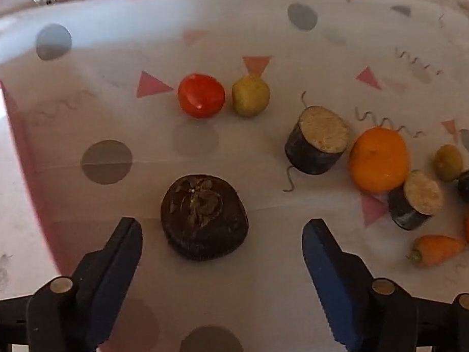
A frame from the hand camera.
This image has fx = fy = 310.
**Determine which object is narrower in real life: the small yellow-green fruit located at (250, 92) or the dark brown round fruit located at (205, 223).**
the small yellow-green fruit

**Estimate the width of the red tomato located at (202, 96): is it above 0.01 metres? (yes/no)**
yes

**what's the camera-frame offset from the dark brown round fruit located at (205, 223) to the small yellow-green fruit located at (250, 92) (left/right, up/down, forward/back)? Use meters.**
0.025 metres right, 0.068 metres up and 0.051 metres forward

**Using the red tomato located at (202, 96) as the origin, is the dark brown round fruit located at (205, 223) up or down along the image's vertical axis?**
down

